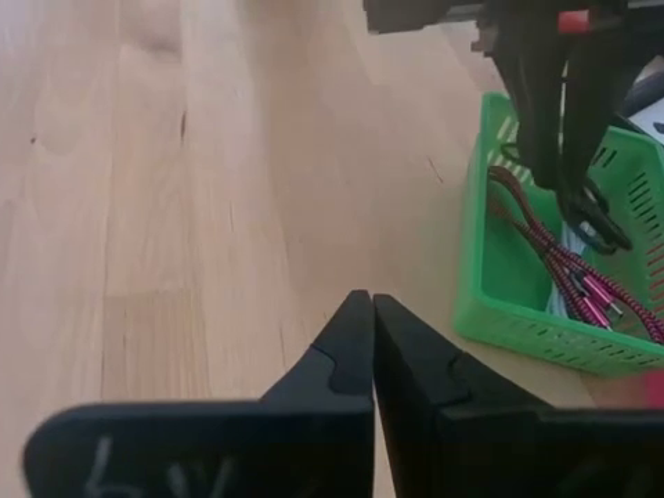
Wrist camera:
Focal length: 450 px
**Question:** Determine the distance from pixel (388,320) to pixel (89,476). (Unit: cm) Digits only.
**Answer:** 6.1

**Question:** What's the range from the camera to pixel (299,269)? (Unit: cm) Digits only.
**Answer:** 24.6

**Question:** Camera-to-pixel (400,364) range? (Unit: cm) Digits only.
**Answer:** 7.4

